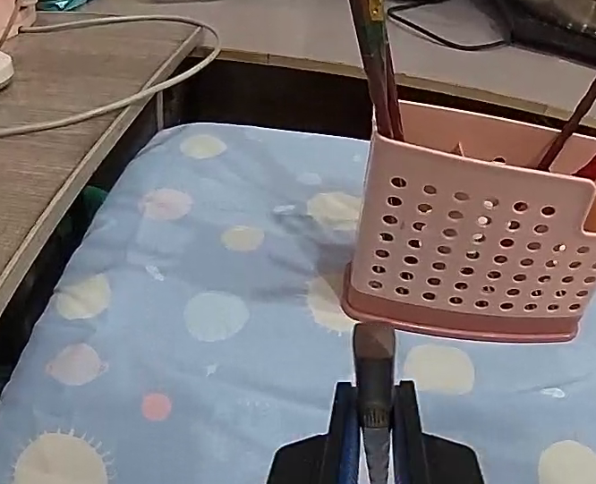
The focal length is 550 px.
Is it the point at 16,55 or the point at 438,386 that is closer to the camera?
the point at 438,386

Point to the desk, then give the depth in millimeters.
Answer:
[213,390], 340 millimeters

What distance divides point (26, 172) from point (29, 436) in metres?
0.200

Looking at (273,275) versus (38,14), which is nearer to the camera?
(273,275)

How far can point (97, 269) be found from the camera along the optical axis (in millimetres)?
411

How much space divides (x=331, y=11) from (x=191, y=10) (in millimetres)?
219

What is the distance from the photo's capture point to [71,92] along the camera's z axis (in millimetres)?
490

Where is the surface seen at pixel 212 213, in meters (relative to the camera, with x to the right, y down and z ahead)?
(-0.074, -0.025, 0.470)

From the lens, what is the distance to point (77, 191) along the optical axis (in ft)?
1.313

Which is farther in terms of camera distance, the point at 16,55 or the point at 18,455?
the point at 16,55

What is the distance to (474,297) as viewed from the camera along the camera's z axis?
365 millimetres

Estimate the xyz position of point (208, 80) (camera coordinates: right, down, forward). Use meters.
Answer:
(-0.139, -0.243, 0.805)

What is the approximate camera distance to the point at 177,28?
2.070 ft

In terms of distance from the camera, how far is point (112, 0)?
2.568 feet

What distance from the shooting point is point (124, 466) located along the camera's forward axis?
0.964 feet

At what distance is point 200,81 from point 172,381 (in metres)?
0.578

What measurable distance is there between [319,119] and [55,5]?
0.455m

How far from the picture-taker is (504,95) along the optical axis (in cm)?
64.6

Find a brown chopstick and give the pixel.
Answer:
[374, 381]
